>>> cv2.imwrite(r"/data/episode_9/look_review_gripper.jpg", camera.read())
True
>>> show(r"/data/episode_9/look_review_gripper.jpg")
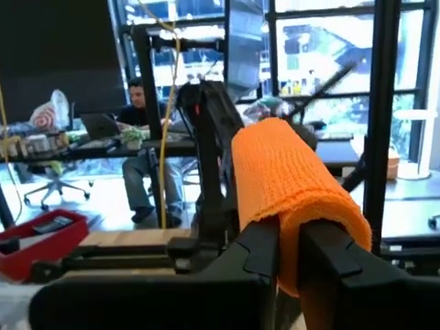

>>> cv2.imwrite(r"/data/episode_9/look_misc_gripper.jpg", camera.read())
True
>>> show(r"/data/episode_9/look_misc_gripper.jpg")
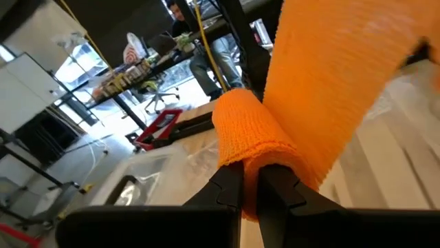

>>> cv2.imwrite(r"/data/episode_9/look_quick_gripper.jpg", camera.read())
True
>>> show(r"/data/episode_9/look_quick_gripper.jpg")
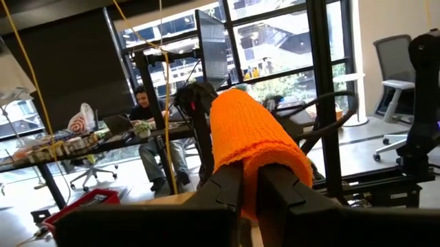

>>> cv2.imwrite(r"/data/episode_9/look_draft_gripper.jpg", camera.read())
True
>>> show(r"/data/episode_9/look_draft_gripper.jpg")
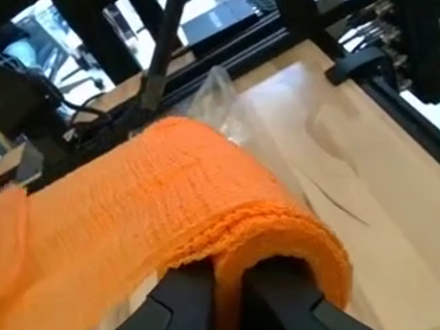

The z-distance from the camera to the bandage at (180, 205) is 0.10 m.
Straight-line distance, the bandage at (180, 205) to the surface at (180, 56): 0.59 m.
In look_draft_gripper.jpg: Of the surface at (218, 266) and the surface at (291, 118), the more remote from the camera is the surface at (291, 118).
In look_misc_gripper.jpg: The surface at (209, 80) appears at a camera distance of 2.76 m.
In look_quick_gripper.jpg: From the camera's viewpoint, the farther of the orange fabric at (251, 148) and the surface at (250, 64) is the surface at (250, 64).
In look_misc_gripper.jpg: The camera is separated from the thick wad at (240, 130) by 0.10 m.
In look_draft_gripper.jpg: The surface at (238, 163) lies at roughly 0.12 m from the camera.
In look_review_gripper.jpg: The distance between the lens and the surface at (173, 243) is 0.74 m.
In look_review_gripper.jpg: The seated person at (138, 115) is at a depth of 2.84 m.
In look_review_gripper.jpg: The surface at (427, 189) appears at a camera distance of 2.59 m.
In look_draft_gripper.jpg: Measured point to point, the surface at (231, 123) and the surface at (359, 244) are 0.23 m apart.
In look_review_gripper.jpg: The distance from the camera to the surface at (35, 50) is 3.18 m.
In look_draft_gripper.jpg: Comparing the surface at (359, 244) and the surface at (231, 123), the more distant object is the surface at (231, 123).
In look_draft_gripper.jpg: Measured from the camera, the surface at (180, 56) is 0.67 m away.
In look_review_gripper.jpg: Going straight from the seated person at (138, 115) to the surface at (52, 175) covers 1.25 m.
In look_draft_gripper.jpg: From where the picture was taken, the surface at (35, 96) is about 0.54 m away.
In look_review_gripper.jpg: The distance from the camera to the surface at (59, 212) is 2.69 m.
